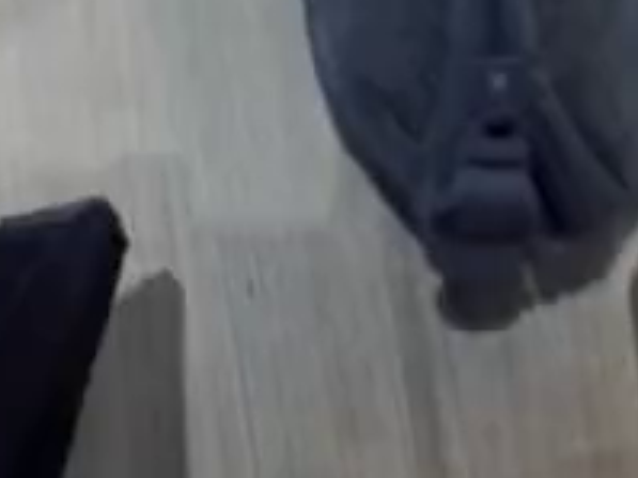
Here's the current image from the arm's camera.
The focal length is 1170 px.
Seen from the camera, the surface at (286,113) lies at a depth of 25.4 centimeters.
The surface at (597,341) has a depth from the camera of 24.0 centimeters.
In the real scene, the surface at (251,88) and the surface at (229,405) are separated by 6.8 centimeters, point to point.
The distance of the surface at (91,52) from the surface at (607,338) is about 12.7 centimeters.
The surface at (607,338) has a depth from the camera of 24.0 centimeters.
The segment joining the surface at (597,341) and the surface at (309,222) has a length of 6.5 centimeters.
